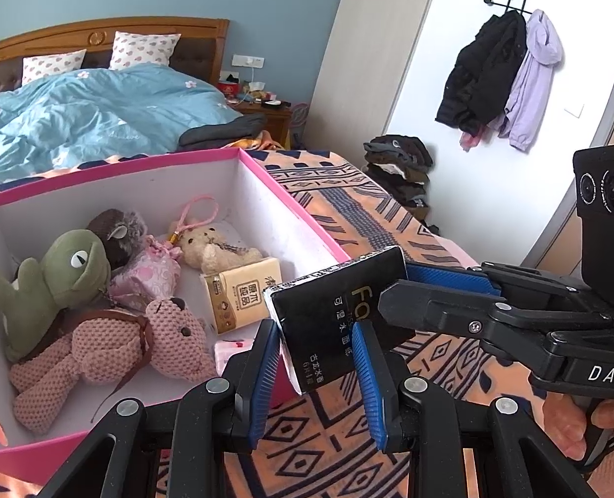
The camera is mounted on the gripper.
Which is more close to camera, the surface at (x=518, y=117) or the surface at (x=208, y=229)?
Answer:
the surface at (x=208, y=229)
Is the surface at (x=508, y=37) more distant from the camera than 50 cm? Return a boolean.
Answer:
true
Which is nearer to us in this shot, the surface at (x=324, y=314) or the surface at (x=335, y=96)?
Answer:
the surface at (x=324, y=314)
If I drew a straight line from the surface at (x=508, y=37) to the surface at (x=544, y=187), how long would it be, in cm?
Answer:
71.1 cm
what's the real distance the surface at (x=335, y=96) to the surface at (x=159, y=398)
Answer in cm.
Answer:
232.5 cm
